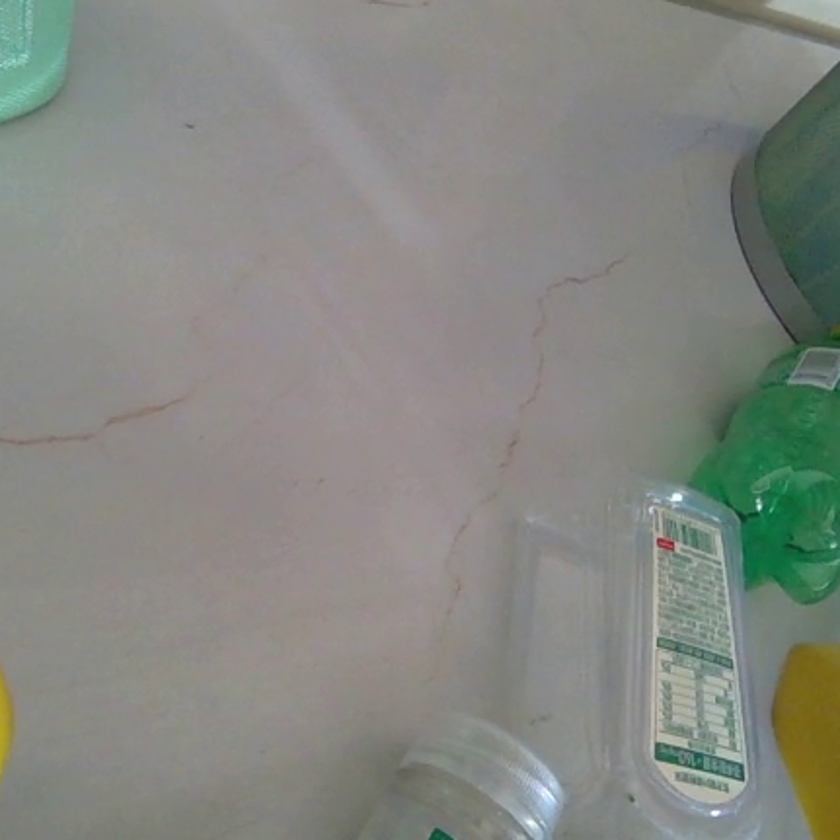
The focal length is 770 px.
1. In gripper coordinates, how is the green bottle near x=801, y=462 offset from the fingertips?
Right by 147 millimetres, down by 63 millimetres and forward by 164 millimetres
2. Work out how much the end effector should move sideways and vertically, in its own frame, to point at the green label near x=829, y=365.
Right by 178 millimetres and down by 47 millimetres
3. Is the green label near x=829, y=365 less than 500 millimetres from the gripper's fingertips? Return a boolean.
True
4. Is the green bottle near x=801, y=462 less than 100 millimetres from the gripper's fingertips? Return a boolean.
False
